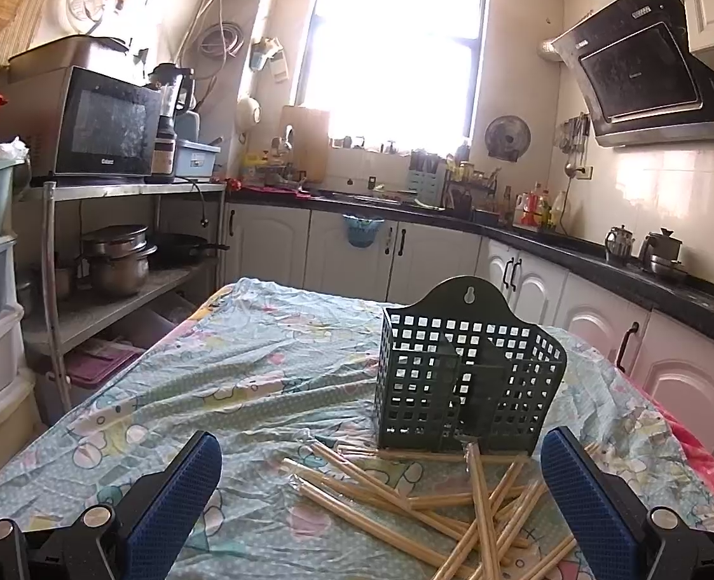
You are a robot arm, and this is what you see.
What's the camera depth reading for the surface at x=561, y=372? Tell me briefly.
About 13.2 in from the camera.
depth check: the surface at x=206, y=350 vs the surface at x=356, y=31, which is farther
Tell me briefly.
The farther one is the surface at x=356, y=31.
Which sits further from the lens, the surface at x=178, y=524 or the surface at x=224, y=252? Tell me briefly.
I'd go with the surface at x=224, y=252.
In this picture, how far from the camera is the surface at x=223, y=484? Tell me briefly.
About 10.4 in from the camera.
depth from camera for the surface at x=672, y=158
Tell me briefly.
It's about 43.9 in away.
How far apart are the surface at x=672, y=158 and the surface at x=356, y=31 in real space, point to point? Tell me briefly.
I'd say 78.6 in.
